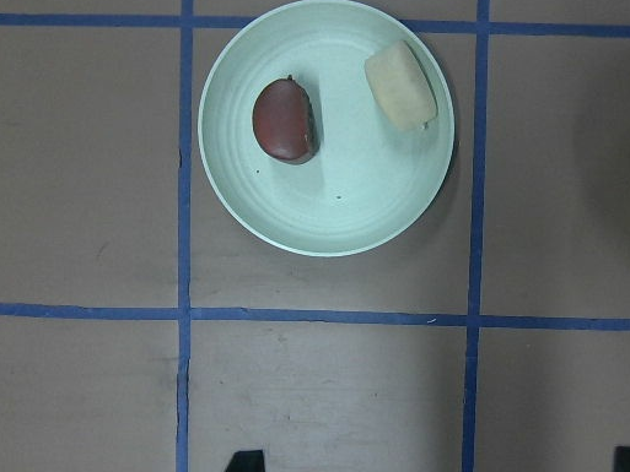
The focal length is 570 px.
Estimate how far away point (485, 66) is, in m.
0.464
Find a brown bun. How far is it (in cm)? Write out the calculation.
Pixel: (285, 120)
Opposite edges: (279, 78), (286, 162)
Size in the image = √((286 − 279)² + (162 − 78)²) = 84 px
Actual size ≈ 6.3 cm
Depth = focal length × actual size ÷ size in the image = 570 × 6.3 ÷ 84 = 42.8 cm
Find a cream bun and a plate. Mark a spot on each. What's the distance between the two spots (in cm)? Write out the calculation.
Cream bun: at (402, 85), depth ≈ 42.6 cm
Plate: at (350, 227), depth ≈ 46.6 cm
Difference in the image plane ≈ 11.3 cm
Depth difference = 46.6 − 42.6 = 4.0 cm
Distance = √(difference in the image plane² + depth difference²) = √(11.3² + 4.0²) = 12.0 cm
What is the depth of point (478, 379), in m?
0.477
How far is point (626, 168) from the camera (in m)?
0.467
